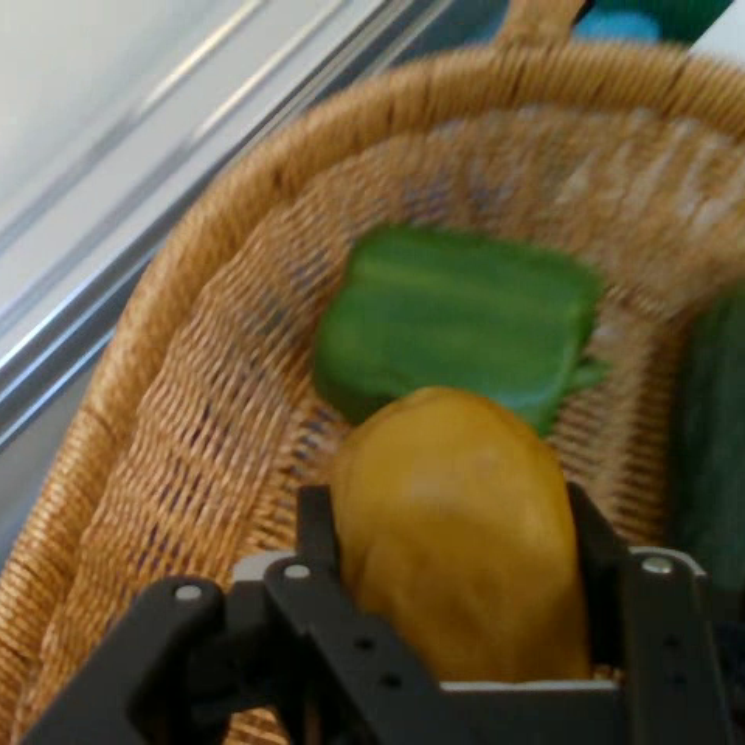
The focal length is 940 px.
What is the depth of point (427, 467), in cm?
15.5
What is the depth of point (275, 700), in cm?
13.7
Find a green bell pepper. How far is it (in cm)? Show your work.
Pixel: (450, 332)
Edges: (320, 321), (590, 337)
Apparent span = √((590 - 320)² + (337 - 321)²) = 270 px
True span ≈ 7.8 cm
Depth = focal length · true span / apparent span = 940 · 7.8 / 270 = 27.2 cm
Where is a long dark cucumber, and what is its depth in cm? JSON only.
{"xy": [719, 433], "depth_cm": 27.8}
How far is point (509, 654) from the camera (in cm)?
14.1
